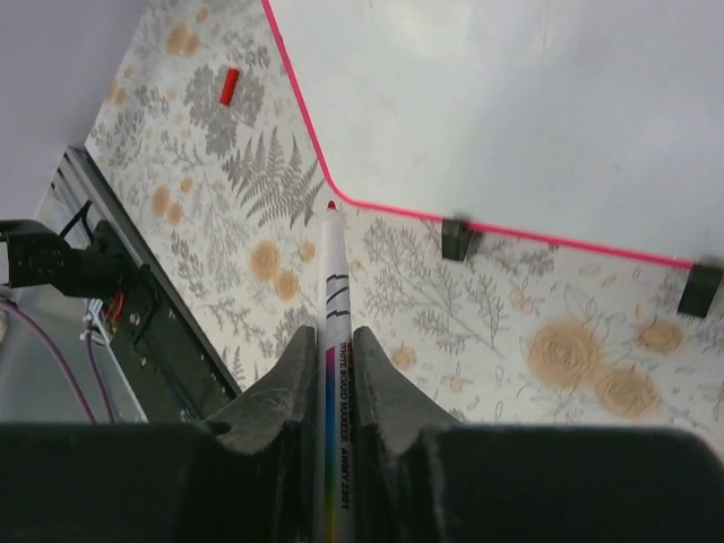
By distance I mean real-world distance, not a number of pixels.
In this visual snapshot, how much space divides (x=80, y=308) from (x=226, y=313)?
32.8 centimetres

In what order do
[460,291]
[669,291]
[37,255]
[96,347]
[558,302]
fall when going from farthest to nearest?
[96,347] > [37,255] > [460,291] > [558,302] > [669,291]

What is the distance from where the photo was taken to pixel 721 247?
0.256 metres

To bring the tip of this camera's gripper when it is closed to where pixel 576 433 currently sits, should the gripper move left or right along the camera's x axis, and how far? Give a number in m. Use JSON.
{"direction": "right", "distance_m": 0.023}

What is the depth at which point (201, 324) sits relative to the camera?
1.753 ft

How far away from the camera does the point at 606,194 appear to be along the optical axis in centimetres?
27.2

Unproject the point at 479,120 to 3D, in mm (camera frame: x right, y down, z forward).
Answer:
(66, -86, 283)

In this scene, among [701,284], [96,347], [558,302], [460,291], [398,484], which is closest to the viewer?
[398,484]

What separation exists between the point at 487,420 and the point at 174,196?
1.475 feet

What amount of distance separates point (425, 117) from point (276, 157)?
23.4 cm

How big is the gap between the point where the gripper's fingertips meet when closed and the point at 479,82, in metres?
0.184

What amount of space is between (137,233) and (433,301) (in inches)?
17.70

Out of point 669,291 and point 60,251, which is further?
point 60,251

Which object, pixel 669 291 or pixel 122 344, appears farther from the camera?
pixel 122 344

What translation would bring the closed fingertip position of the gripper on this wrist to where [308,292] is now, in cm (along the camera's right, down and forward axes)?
(-4.2, -0.1, 30.3)

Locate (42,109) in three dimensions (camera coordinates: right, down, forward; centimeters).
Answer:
(-49.8, -25.3, 73.3)

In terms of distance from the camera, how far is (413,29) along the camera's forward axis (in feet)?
0.876

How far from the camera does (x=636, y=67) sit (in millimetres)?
222

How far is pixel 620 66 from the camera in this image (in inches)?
8.84

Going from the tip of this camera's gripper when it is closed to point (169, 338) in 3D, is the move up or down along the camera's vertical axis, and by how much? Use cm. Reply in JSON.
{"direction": "down", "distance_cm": 5.9}

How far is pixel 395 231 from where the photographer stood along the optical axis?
0.406m

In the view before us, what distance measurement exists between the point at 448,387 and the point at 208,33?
0.512 meters

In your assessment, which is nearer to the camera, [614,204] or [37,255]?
[614,204]

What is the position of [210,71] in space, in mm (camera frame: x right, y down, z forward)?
(-183, -241, 583)

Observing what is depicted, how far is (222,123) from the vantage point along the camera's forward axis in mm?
557

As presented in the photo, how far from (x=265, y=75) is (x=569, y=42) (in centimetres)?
37.3

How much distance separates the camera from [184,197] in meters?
0.582
